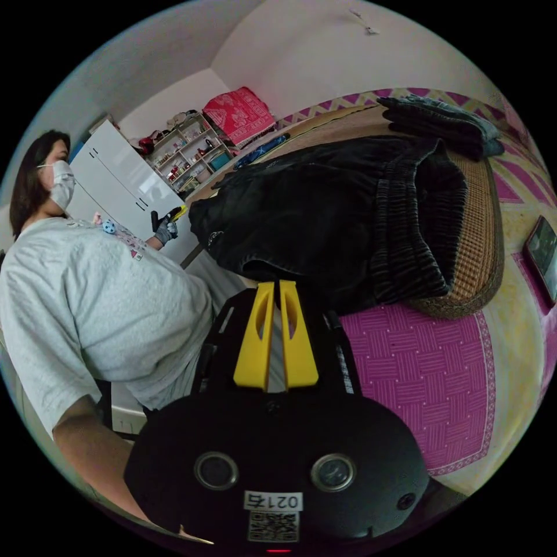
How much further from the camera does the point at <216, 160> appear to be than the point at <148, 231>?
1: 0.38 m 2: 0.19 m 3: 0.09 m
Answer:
1: 0.38 m
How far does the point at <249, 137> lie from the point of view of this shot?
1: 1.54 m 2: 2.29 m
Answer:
2: 2.29 m
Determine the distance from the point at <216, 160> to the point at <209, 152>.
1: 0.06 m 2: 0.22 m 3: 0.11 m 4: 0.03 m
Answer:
2: 0.22 m
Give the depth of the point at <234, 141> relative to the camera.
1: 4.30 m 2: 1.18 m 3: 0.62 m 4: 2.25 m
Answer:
4: 2.25 m
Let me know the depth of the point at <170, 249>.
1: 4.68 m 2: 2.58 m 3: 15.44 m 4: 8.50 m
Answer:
2: 2.58 m
